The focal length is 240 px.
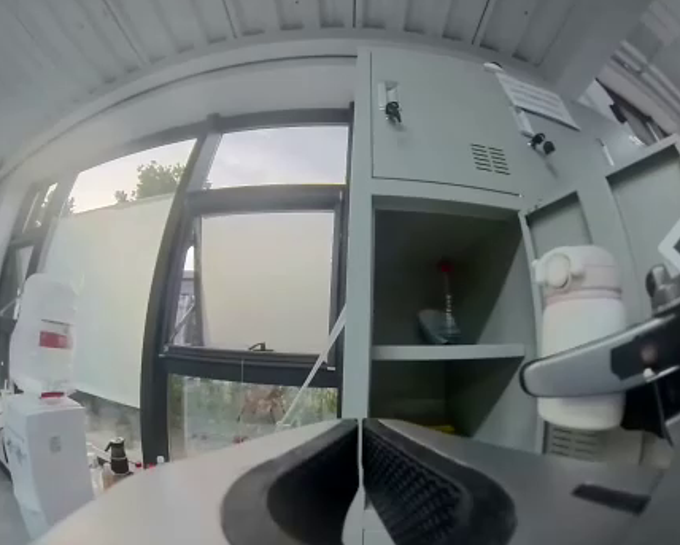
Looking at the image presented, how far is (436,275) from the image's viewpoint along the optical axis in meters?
0.635

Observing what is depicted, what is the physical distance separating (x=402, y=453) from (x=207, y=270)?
4.409 feet

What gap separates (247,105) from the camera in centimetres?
136.1

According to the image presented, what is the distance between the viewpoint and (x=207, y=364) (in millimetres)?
955

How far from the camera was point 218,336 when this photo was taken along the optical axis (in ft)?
3.647

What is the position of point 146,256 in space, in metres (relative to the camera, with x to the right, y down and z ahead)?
(-1.094, -0.113, 1.175)

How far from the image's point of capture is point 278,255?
3.889 feet

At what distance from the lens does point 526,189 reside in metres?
0.335

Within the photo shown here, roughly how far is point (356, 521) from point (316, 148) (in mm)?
1551

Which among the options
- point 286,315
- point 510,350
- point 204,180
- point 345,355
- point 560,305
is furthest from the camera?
point 204,180

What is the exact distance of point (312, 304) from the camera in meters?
1.101

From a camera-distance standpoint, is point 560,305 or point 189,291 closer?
point 560,305

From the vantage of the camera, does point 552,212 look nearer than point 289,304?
Yes

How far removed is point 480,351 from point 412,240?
25.4cm

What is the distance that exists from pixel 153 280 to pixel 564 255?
4.608 feet

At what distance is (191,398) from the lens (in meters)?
0.994

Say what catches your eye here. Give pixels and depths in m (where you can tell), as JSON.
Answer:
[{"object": "cup", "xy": [577, 336]}, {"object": "locker shelf", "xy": [445, 353], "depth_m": 0.313}]

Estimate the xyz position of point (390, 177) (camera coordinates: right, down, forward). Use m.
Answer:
(0.073, -0.144, 0.346)
